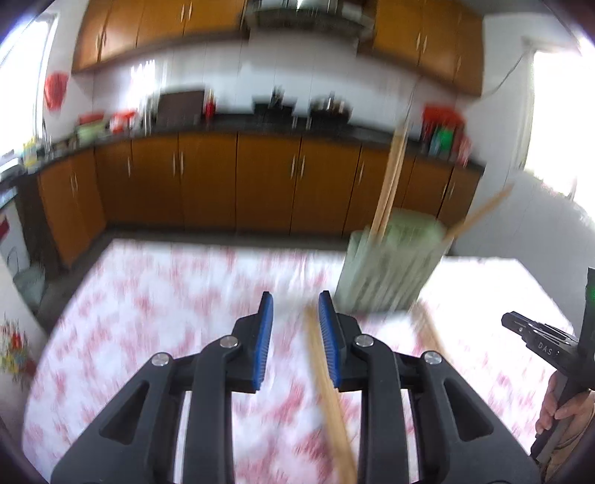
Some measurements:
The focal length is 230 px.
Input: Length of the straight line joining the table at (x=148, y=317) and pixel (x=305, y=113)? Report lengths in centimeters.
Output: Best guess: 186.9 cm.
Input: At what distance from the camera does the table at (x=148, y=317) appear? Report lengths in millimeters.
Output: The depth is 270 mm.
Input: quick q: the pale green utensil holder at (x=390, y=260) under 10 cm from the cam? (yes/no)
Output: no
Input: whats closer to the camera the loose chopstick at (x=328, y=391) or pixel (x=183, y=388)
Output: Pixel (x=183, y=388), it seems.
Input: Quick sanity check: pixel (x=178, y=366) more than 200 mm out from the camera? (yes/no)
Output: no
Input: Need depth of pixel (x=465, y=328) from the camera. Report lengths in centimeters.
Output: Roughly 31.5 cm from the viewpoint.
